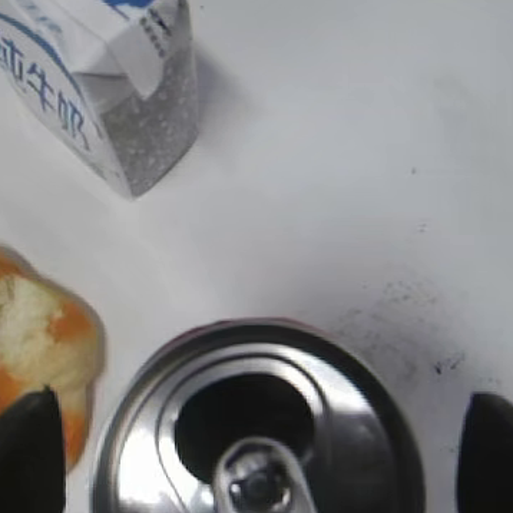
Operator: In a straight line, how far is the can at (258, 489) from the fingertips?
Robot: 12 mm.
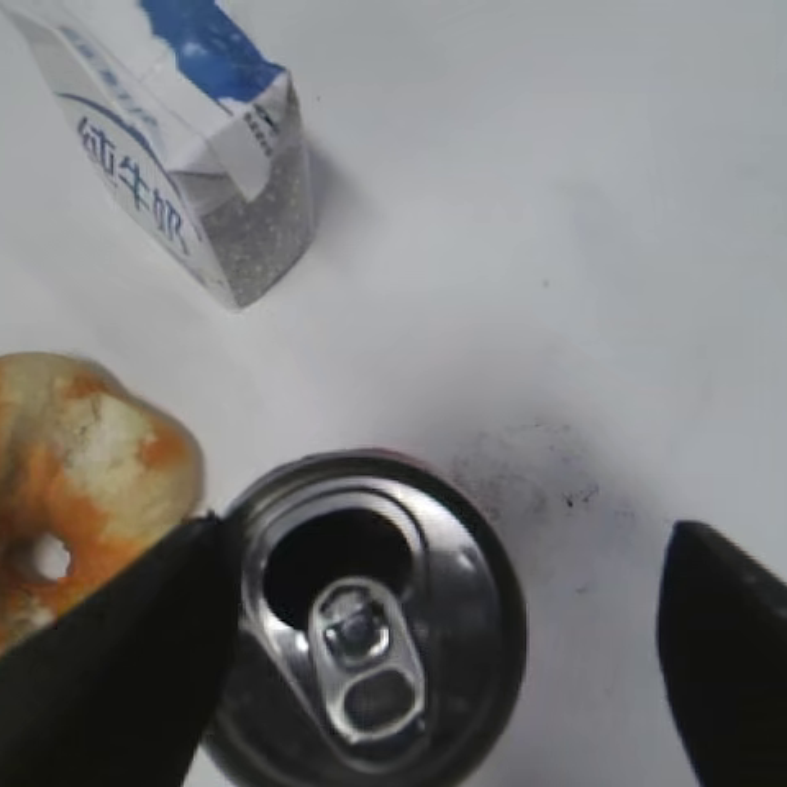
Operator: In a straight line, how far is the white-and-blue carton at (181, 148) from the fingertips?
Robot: 123 mm.
